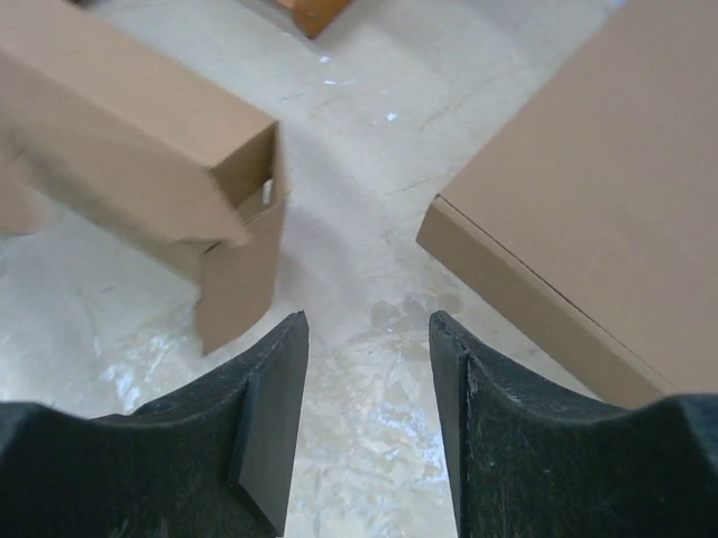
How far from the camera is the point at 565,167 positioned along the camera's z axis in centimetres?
24.6

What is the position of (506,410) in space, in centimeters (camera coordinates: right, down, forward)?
(2.2, 2.1, 6.8)

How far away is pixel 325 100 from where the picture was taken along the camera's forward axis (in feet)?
1.063

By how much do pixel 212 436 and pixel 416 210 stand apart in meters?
0.254

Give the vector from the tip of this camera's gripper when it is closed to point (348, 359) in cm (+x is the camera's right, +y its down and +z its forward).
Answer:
(-1.0, 3.6, 12.0)

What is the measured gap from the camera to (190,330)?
27.0cm

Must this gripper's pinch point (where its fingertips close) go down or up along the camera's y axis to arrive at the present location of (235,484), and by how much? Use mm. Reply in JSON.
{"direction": "down", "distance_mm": 19}

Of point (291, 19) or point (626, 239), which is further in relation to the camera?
point (291, 19)

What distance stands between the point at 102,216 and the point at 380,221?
17.9cm

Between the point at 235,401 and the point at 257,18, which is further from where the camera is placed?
the point at 257,18

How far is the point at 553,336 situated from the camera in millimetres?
253

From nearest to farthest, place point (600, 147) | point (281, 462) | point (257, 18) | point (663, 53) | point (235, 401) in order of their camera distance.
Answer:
point (235, 401) → point (281, 462) → point (600, 147) → point (663, 53) → point (257, 18)

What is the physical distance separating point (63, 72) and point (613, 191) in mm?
288

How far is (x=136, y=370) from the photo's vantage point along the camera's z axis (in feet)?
0.858

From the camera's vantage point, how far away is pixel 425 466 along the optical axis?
9.99 inches

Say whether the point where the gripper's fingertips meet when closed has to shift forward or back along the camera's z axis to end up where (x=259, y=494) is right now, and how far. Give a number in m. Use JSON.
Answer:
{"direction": "back", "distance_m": 0.063}

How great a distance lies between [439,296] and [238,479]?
222 millimetres

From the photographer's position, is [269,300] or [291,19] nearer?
[269,300]

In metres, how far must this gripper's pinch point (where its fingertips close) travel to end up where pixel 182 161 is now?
0.111

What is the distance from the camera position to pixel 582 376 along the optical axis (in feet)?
0.862

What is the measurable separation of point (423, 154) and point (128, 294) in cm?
21.8

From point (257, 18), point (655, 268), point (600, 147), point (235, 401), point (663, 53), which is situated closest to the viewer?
point (235, 401)

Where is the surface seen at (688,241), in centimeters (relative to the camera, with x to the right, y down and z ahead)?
(17.5, -1.8, 23.7)

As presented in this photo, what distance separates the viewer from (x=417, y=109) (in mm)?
326

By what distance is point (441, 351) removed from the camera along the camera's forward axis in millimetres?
120

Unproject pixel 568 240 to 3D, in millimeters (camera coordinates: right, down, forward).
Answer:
(107, -18, 233)

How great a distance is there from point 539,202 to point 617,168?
54 millimetres
